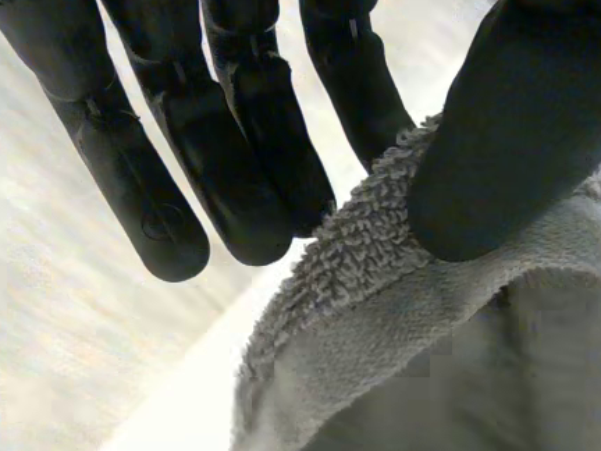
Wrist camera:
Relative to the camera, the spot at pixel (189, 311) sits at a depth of 71.0 cm.
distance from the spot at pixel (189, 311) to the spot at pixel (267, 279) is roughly 11.6 cm
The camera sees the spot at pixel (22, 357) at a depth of 62.4 cm.
